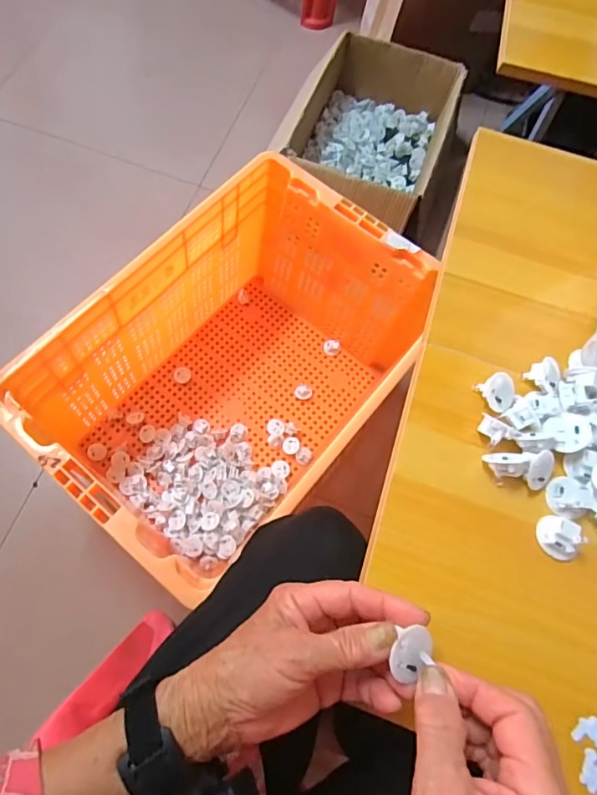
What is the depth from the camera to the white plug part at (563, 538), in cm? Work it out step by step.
Edges: (536, 538), (585, 538)
Physical size parallel to the image plane ~ 3.8 cm
Size in pixels = 585 - 536 = 49 px
Focal length ~ 480 px
Depth = focal length * physical size / size in pixels = 480 * 3.8 / 49 = 37.2 cm
